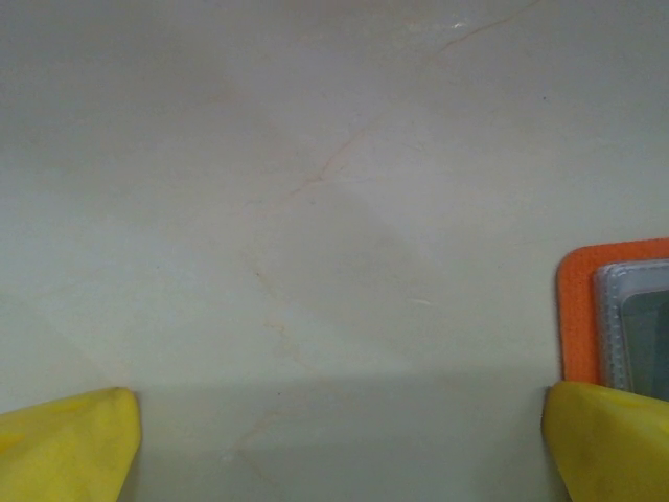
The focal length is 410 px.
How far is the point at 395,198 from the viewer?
9.2cm

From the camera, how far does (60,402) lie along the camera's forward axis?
0.271ft

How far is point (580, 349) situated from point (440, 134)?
5.7 cm

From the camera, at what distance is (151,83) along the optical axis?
0.092 metres

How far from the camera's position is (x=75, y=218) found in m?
0.093

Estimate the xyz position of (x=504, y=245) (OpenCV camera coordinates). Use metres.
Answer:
(0.038, -0.001, 0.092)

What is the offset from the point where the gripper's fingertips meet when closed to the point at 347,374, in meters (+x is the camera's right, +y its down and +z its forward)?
(0.001, -0.007, -0.001)

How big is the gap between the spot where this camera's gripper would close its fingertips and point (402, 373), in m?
0.015

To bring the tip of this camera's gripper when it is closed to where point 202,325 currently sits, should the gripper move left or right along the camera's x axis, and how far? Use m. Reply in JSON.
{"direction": "left", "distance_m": 0.032}

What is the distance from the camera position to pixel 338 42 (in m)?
0.091

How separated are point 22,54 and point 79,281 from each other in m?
0.053

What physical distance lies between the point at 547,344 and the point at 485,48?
68 millimetres

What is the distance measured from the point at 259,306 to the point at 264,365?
13mm

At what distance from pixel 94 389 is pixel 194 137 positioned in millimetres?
62

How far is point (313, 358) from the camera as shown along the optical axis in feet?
0.304

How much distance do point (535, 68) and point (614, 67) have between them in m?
0.017

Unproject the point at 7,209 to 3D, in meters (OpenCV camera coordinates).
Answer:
(-0.075, -0.009, 0.093)

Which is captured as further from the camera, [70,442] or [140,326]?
[140,326]

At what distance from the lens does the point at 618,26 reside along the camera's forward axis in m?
0.090

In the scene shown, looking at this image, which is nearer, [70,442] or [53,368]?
[70,442]

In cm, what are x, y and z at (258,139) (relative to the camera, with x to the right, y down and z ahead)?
(-1.7, -2.5, 9.2)

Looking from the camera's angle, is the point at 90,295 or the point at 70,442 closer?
the point at 70,442

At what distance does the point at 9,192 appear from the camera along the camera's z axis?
9.3 centimetres

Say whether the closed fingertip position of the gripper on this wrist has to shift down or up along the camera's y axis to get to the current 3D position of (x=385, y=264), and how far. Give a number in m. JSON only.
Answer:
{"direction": "up", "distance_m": 0.032}

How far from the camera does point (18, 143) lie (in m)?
0.093
